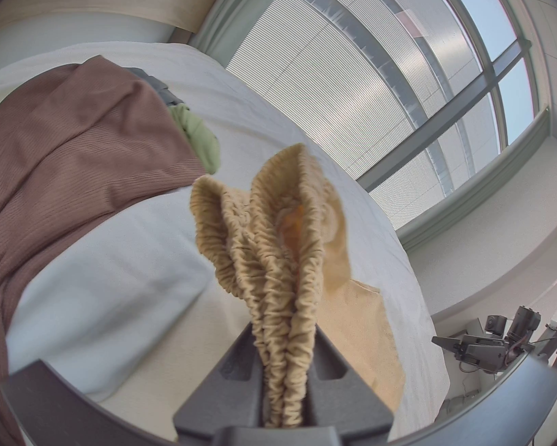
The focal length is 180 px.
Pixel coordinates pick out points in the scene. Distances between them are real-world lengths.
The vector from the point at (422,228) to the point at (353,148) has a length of 1.15 metres.
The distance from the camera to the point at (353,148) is 1.23 metres.
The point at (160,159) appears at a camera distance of 0.16 metres.
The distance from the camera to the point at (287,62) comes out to 0.82 metres.
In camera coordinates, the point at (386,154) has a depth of 1.25 metres.
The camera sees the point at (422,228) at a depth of 1.51 metres.
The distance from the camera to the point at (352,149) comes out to 1.24 metres.
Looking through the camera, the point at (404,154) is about 1.15 metres away.
